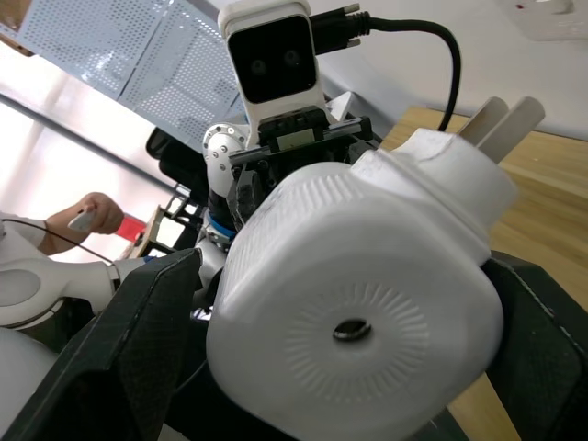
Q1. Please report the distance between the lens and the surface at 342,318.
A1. 7.8 centimeters

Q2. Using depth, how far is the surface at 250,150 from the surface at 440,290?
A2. 14.7 centimeters

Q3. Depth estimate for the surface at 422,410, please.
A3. 8.5 centimeters

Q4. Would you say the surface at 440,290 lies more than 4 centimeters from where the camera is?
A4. yes

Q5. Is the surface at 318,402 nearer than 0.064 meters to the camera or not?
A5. no

